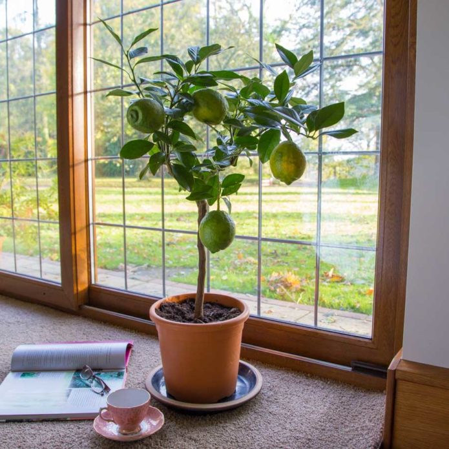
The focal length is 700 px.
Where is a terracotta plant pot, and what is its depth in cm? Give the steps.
Pixel: (200, 353)
Edge pixels: (196, 403), (205, 293)
Size in pixels = √((205 - 196)² + (403 - 293)²) = 110 px
Actual size ≈ 23.8 cm
Distance = focal length · actual size / size in pixels = 700 · 23.8 / 110 = 151.5 cm
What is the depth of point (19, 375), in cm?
166.7
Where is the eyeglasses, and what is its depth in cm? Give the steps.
Pixel: (93, 381)
Edge pixels: (81, 369), (106, 393)
Size in pixels = √((106 - 81)² + (393 - 369)²) = 35 px
Actual size ≈ 8.1 cm
Distance = focal length · actual size / size in pixels = 700 · 8.1 / 35 = 162.0 cm
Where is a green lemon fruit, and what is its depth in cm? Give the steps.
Pixel: (216, 230)
Edge pixels: (214, 252), (218, 210)
Size in pixels = √((218 - 214)² + (252 - 210)²) = 42 px
Actual size ≈ 8.3 cm
Distance = focal length · actual size / size in pixels = 700 · 8.3 / 42 = 138.3 cm
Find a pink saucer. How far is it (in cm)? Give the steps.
Pixel: (145, 425)
Edge pixels: (95, 431), (163, 422)
Size in pixels = √((163 - 95)² + (431 - 422)²) = 69 px
Actual size ≈ 13.9 cm
Distance = focal length · actual size / size in pixels = 700 · 13.9 / 69 = 141.0 cm
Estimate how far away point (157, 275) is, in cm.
211.1
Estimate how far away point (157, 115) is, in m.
1.322
